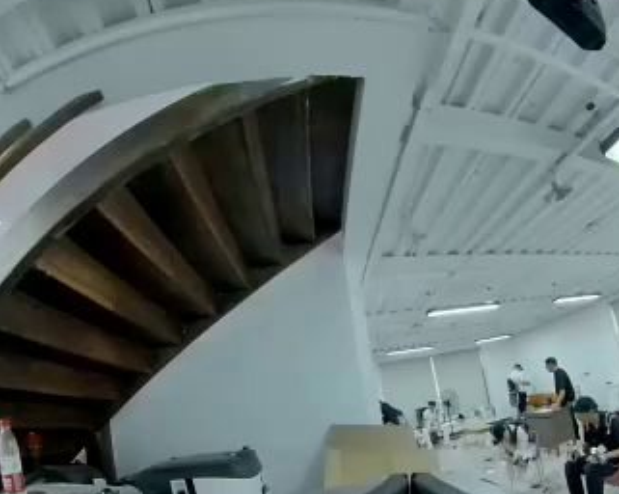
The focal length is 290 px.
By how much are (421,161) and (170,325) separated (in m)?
1.83

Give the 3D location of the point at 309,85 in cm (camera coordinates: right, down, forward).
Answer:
(-2.4, -61.3, 113.5)

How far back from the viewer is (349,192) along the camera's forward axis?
170.1cm

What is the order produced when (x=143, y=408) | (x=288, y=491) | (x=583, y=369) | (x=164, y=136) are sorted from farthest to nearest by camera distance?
1. (x=583, y=369)
2. (x=143, y=408)
3. (x=288, y=491)
4. (x=164, y=136)

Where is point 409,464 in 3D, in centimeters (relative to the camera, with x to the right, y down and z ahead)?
(41.4, 98.3, 102.5)

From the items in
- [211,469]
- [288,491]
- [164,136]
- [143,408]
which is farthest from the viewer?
[143,408]

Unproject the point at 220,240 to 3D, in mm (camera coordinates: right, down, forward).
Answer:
(-433, -41, 1509)

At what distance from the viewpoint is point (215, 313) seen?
190.8cm

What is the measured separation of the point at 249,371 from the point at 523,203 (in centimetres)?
254.5

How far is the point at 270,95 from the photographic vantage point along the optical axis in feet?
3.52

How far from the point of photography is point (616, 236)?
2.38 meters

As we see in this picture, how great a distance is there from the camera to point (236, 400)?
1729mm

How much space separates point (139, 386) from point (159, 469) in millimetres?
699

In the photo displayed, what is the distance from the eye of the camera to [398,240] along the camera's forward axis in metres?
2.68

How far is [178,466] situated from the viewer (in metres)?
1.15

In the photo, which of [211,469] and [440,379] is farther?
[440,379]

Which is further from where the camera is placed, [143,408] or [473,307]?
[473,307]

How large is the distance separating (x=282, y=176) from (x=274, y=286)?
2.629 feet

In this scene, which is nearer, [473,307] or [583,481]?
[583,481]

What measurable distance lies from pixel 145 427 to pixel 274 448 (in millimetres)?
867

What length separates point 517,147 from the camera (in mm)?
1396

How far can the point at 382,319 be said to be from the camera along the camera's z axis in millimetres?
4197

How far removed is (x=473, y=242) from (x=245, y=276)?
220.7 centimetres
